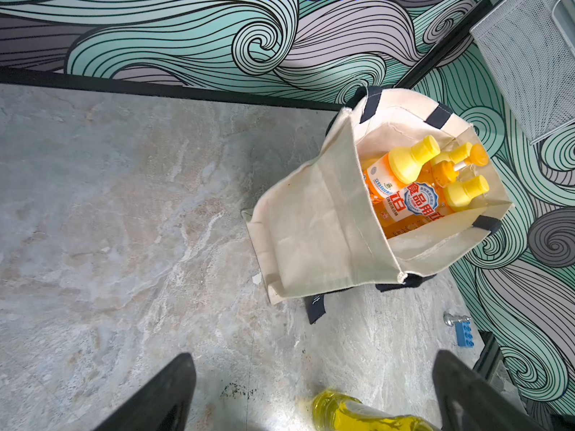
TCP to the bag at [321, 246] along tool axis (mm): 168
gripper lateral delta to the bag (mm): right 9
the yellow bottle at [391, 174] lateral position vs fingertips (mm): right 114
forward reach from the fingertips to the yellow bottle at [391, 174] (mm): 281
